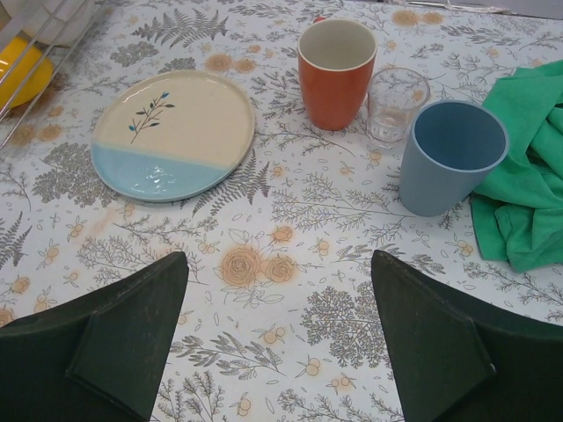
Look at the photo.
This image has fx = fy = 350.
If a pointer landed on the orange mug when it was meant for the blue cup, which direction would correct it, left or right? -> right
Which edge of the orange mug, left or right as the camera sees it, should a person grab to hold it at the end farthest from the gripper? -> right
Is the blue cup lost if only the left half of the frame is kept? -> yes
